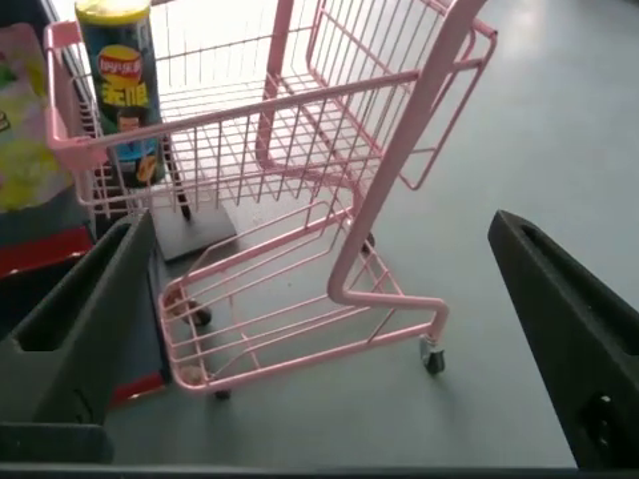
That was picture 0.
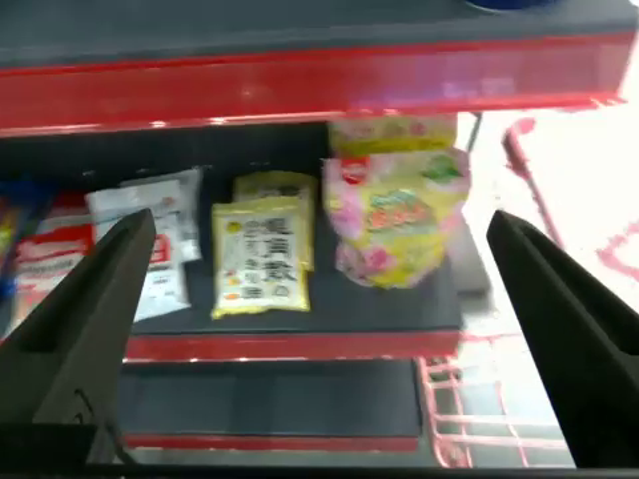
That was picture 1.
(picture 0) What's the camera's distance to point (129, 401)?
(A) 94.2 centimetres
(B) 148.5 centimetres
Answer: A
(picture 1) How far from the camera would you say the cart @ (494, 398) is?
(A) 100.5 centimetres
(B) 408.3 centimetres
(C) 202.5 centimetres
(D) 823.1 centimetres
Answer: A
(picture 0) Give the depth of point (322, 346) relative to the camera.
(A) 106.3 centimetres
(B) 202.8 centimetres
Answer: A
